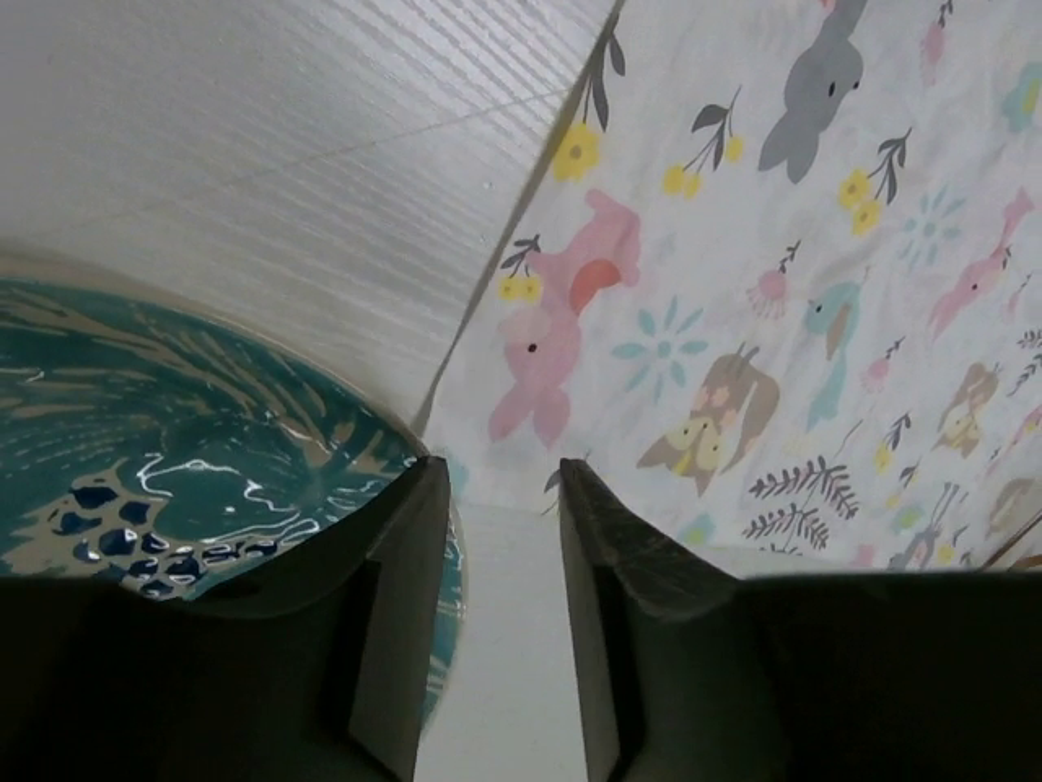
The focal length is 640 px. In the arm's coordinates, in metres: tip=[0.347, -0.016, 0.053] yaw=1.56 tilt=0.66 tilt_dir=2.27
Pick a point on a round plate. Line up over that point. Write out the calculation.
Round plate: pixel (175, 448)
Where the gripper would land: (434, 404)
Offset right in the picture: about -0.065 m
Offset up in the picture: about 0.011 m (measured in the arm's xy plane; from this camera angle, the point appears below the landing spot)
Picture right, in the arm's axes = (cos(yaw), sin(yaw)) = (cos(1.56), sin(1.56)) = (0.011, 1.000)
Picture up, in the arm's axes = (-sin(yaw), cos(yaw)) = (-1.000, 0.011)
Move = offset right * picture right + offset up * picture up = -0.065 * (0.011, 1.000) + 0.011 * (-1.000, 0.011) = (-0.012, -0.065) m
New position = tip + move = (0.347, -0.016) + (-0.012, -0.065) = (0.335, -0.081) m
Distance to move = sqrt((-0.012)^2 + (-0.065)^2) = 0.066 m
Lined up before moving (within 0.02 m)? 0.066 >= 0.02, so no
